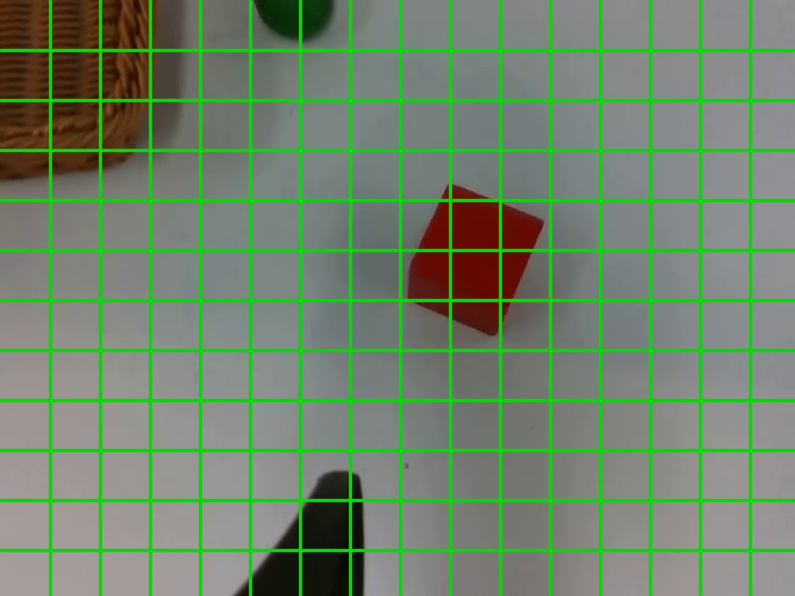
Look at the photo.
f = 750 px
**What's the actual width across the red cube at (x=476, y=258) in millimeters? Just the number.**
48

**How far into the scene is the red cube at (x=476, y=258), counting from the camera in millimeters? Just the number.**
341

